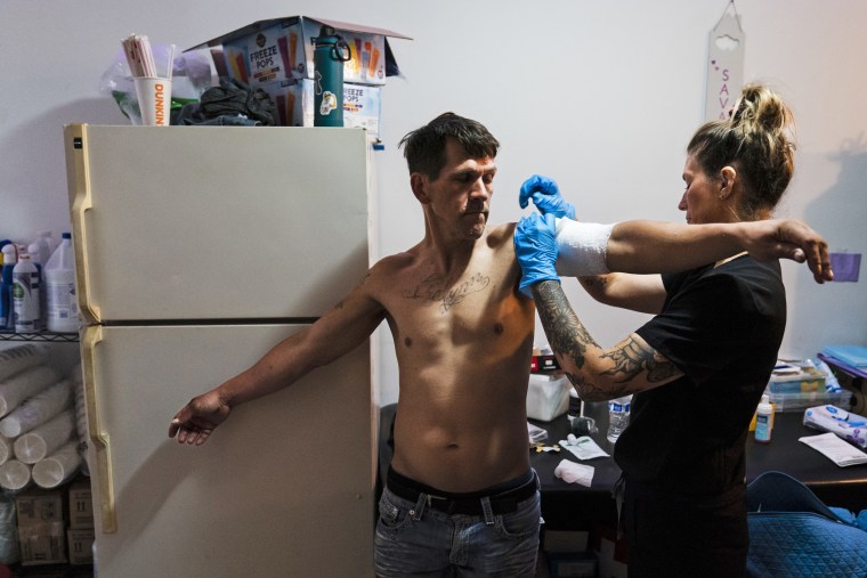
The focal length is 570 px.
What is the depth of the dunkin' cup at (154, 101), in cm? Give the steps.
Endpoints: (152, 77), (152, 126)
Actual size ≈ 13.5 cm
Size in pixels = 126 − 77 = 49 px
Distance from the camera = focal length × actual size ÷ size in pixels = 570 × 13.5 ÷ 49 = 157.0 cm
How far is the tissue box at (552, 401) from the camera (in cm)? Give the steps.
Endpoints: (548, 374), (548, 422)
Actual size ≈ 19.3 cm
Size in pixels = 422 − 374 = 48 px
Distance from the camera = focal length × actual size ÷ size in pixels = 570 × 19.3 ÷ 48 = 229.2 cm
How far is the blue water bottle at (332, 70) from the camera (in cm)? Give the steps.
Endpoints: (330, 27), (331, 127)
Actual size ≈ 27.2 cm
Size in pixels = √((331 − 330)² + (127 − 27)²) = 100 px
Distance from the camera = focal length × actual size ÷ size in pixels = 570 × 27.2 ÷ 100 = 155.0 cm
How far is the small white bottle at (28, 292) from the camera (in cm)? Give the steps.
Endpoints: (25, 251), (27, 333)
Actual size ≈ 28.9 cm
Size in pixels = √((27 − 25)² + (333 − 251)²) = 82 px
Distance from the camera = focal length × actual size ÷ size in pixels = 570 × 28.9 ÷ 82 = 200.9 cm
